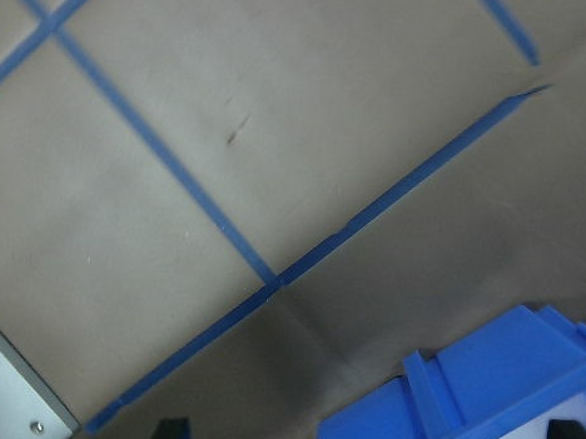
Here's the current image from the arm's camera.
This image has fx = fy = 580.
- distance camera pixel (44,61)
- 408 millimeters
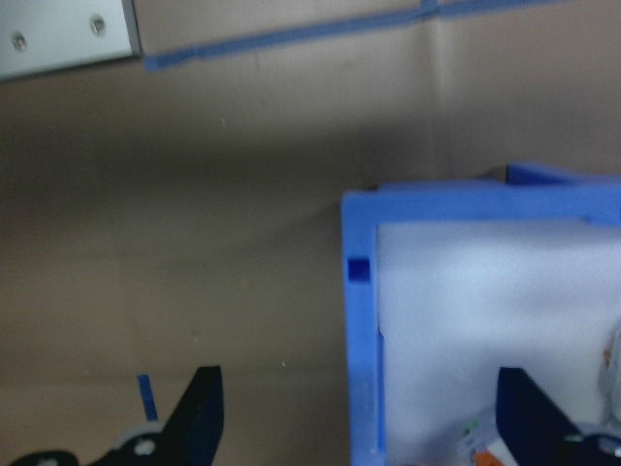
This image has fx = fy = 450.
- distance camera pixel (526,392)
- 122 millimeters
